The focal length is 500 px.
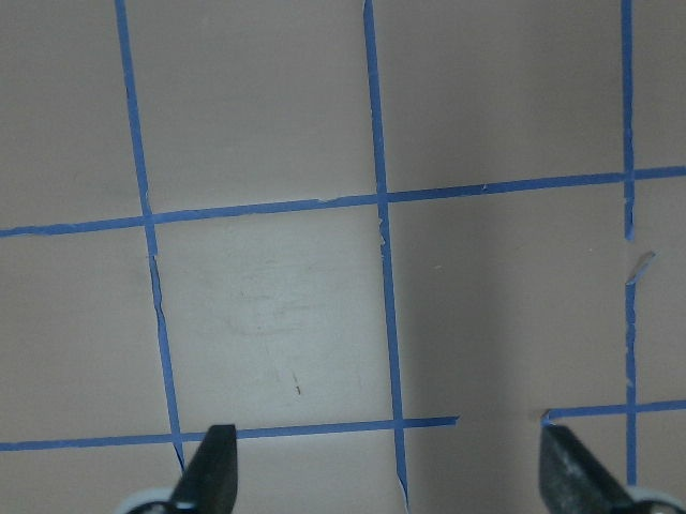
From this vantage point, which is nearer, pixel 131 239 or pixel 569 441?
pixel 569 441

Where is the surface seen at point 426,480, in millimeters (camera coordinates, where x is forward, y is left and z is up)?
(532, -86, -237)

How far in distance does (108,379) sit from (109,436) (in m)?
0.065

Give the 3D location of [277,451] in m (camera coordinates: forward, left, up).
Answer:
(0.533, 0.074, -0.207)

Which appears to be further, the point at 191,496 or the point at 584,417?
the point at 584,417

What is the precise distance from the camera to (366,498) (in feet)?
1.761

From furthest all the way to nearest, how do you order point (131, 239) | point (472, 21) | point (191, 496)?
point (131, 239), point (472, 21), point (191, 496)

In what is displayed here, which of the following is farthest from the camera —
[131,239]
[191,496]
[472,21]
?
[131,239]

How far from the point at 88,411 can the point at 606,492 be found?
21.80 inches

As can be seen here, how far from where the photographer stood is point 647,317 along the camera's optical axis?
500 mm

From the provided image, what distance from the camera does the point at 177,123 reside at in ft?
1.606

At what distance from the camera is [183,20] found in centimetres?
47.6

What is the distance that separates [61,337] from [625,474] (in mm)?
613

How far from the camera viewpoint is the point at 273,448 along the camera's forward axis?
53.3 centimetres

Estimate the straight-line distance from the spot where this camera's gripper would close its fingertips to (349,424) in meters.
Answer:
0.384

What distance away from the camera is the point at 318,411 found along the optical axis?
0.526 metres

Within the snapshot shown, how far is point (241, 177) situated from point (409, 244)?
18.1 cm

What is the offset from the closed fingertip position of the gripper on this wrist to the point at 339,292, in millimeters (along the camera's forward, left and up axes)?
(347, 19, 23)

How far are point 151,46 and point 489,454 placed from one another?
53.7 cm

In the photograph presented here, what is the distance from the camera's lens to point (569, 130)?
1.570 ft

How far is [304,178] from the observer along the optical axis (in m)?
0.493

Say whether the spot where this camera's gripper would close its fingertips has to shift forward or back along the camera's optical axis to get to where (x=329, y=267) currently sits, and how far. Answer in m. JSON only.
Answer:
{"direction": "forward", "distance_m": 0.344}

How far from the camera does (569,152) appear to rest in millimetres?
481

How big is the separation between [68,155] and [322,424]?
379 mm

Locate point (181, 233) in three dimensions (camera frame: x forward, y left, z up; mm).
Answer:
(505, 167, 26)

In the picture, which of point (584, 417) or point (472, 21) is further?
point (584, 417)

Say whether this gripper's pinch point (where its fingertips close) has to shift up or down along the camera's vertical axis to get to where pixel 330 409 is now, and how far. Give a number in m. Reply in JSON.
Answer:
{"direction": "down", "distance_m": 0.102}
